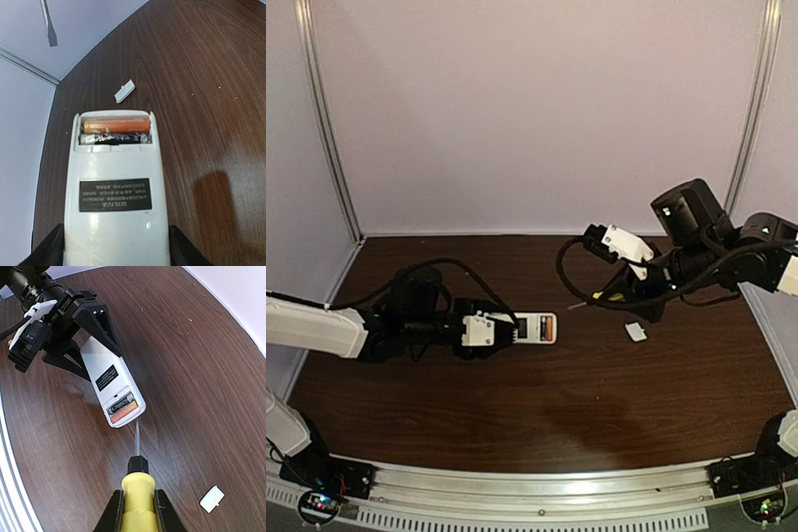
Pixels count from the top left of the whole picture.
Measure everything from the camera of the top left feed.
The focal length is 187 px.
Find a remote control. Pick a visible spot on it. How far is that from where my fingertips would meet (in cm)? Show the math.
Where the fingertips would meet: at (117, 235), depth ≈ 9.3 cm
Remote control: at (116, 233), depth ≈ 8.1 cm
Ahead = object depth − fingertip depth = 8.1 − 9.3 = -1.2 cm
Right of the fingertips ≈ -0.1 cm
Down from the fingertips ≈ -0.8 cm
Total distance = √(ahead² + right² + down²) = √((-1.2)² + (-0.1)² + (-0.8)²) = 1.4 cm
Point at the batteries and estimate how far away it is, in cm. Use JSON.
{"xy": [116, 124], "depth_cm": 12.0}
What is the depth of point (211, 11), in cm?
26.8
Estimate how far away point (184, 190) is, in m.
0.208
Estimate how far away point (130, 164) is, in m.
0.100
